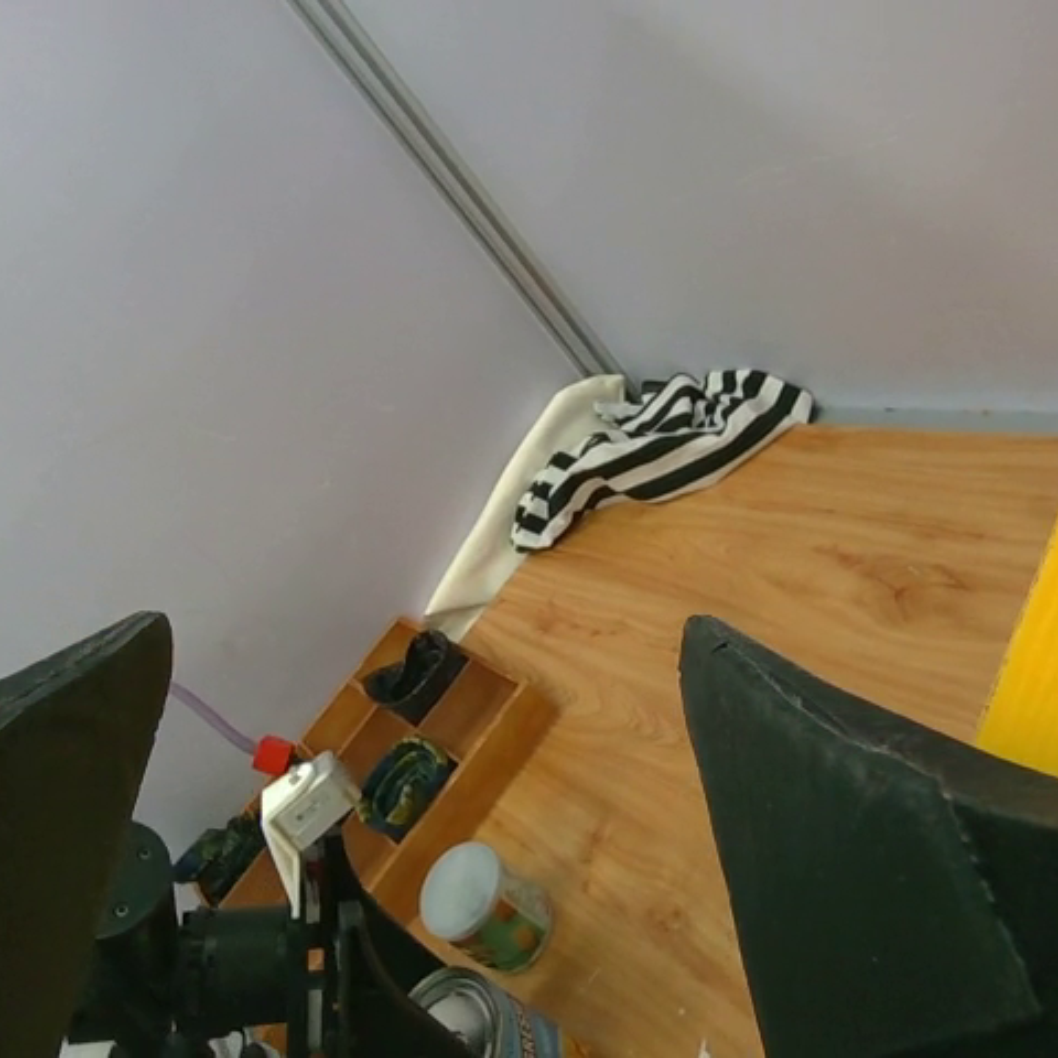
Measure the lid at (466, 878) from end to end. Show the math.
True span ≈ 6.6 cm
Opposite edges: (438, 935), (484, 844)
Span in the image = √((484 - 438)² + (935 - 844)²) = 102 px
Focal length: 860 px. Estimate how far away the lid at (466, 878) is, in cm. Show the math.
Depth = focal length · true span / span in the image = 860 · 6.6 / 102 = 55.6 cm
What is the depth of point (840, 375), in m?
0.764
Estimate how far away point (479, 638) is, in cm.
90.8
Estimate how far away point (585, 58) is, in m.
0.669
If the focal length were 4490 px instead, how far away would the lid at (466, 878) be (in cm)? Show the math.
Depth = focal length · true span / span in the image = 4490 · 6.6 / 102 = 290.5 cm
